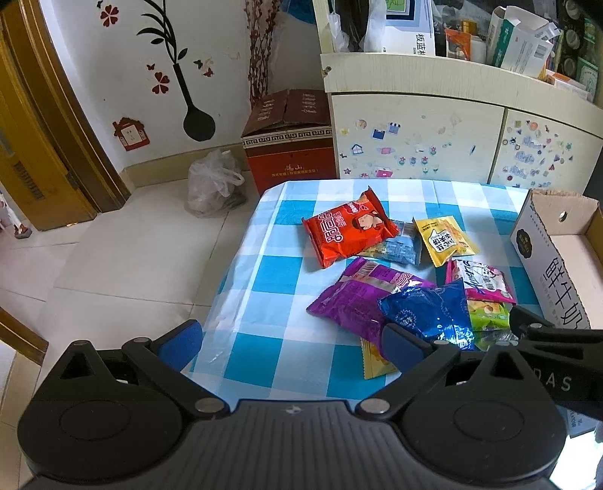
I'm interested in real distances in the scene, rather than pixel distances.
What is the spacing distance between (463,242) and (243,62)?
0.764m

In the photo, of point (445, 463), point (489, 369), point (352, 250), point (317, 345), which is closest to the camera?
point (445, 463)

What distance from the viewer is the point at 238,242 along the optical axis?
30.49 inches

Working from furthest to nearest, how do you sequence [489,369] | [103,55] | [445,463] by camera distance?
[103,55] → [489,369] → [445,463]

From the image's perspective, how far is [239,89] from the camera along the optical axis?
0.751 metres

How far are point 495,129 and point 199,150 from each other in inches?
37.47

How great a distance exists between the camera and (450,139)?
33.7 cm

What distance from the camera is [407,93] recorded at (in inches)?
11.84

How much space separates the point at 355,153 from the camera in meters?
0.392

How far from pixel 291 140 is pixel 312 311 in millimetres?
419

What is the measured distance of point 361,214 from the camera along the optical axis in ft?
1.064

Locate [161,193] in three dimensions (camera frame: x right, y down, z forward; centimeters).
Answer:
(-53.6, -26.7, 103.6)

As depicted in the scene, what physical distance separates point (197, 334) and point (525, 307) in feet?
1.100

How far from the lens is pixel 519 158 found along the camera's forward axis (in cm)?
32.0

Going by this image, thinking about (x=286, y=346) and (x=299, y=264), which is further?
(x=299, y=264)

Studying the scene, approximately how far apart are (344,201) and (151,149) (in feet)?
3.051

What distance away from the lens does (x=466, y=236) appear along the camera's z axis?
314 millimetres

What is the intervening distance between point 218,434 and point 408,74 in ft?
1.283

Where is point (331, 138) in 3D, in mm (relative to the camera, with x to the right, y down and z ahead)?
(82, -260, 561)

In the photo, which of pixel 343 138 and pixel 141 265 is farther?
pixel 141 265

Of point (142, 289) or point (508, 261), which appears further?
point (142, 289)

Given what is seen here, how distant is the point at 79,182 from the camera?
0.931 m

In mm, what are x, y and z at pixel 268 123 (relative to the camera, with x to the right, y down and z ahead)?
(-54, -298, 563)
